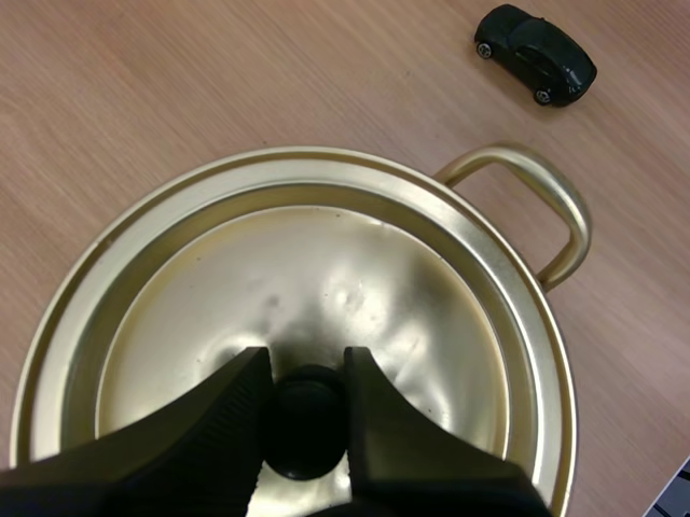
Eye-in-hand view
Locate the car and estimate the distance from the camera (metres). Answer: 537,54, 0.22 m
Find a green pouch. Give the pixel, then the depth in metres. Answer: no green pouch visible
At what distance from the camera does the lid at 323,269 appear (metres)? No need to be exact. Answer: 0.14
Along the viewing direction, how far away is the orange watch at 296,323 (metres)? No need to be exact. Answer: not in view
